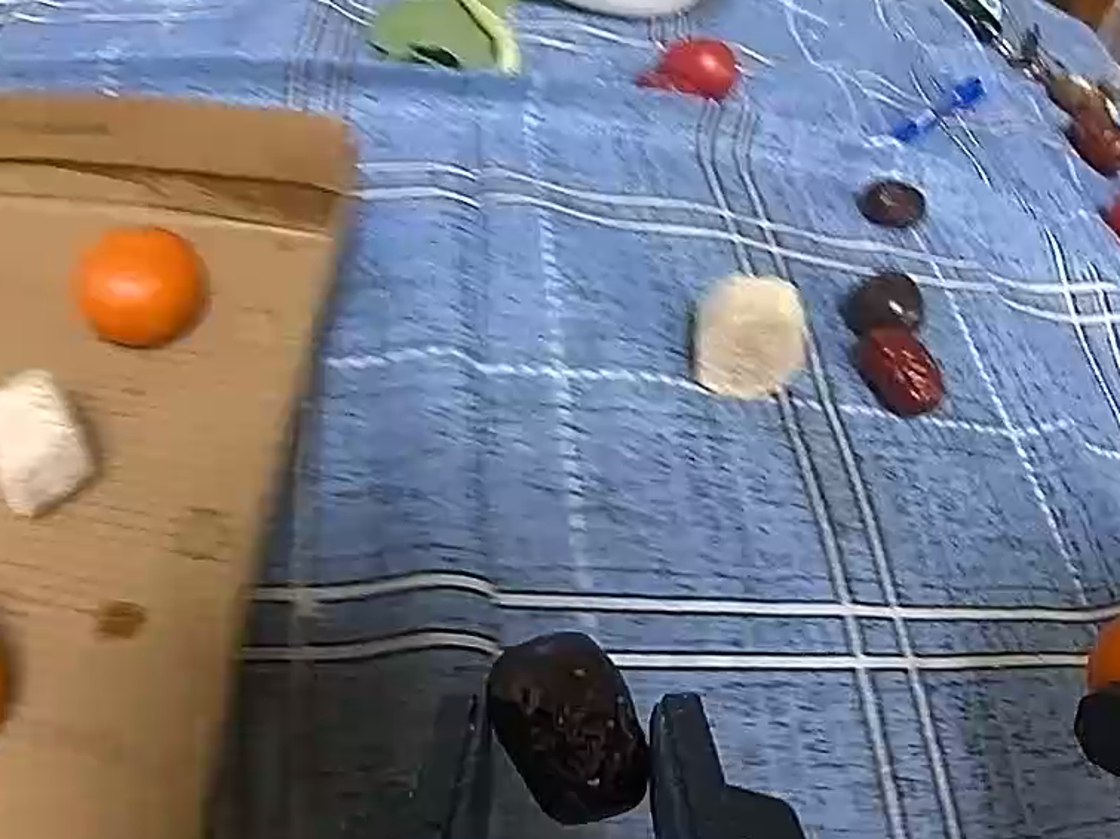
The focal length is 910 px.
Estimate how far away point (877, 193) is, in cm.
33.3
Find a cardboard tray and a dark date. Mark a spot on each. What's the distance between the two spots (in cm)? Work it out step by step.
Cardboard tray: pixel (42, 144), depth ≈ 23.4 cm
Dark date: pixel (568, 728), depth ≈ 11.7 cm
Gap in the image plane ≈ 21.4 cm
Depth gap = 23.4 − 11.7 = 11.7 cm
Straight-line distance = √(gap in the image plane² + depth gap²) = √(21.4² + 11.7²) = 24.4 cm
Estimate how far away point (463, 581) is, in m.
0.205
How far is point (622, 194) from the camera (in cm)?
30.7
